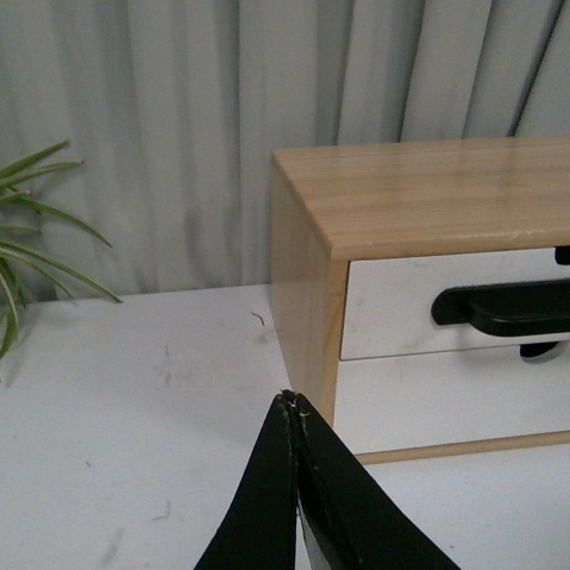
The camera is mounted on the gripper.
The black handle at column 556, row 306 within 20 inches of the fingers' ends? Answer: Yes.
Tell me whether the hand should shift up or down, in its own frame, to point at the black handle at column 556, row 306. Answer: down
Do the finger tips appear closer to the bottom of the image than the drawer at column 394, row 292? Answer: Yes.
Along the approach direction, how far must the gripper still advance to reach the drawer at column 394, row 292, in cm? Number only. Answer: 19.8
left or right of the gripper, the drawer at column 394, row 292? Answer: right
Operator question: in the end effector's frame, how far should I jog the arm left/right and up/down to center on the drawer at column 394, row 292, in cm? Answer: right 9.9, then down 9.0
